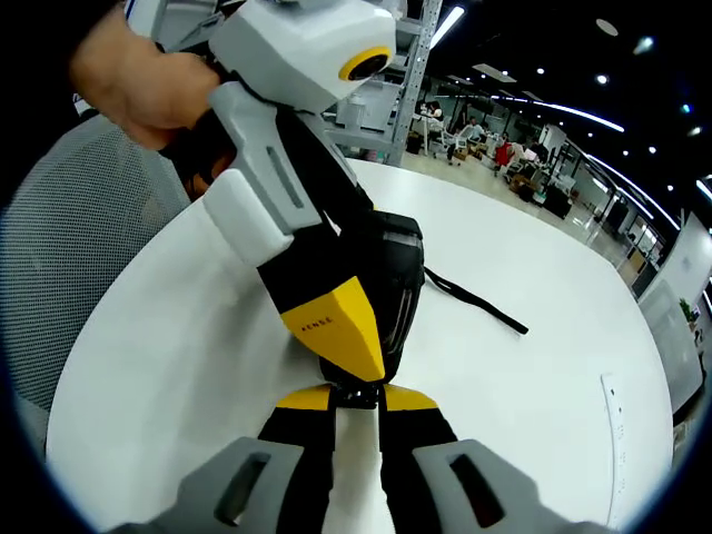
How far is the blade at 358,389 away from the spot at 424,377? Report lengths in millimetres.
53

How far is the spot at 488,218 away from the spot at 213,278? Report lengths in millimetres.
423

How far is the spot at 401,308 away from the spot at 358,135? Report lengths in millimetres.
945

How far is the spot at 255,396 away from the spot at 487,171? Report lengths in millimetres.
5163

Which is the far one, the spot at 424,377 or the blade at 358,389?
spot at 424,377

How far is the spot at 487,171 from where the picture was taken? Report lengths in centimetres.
397.5

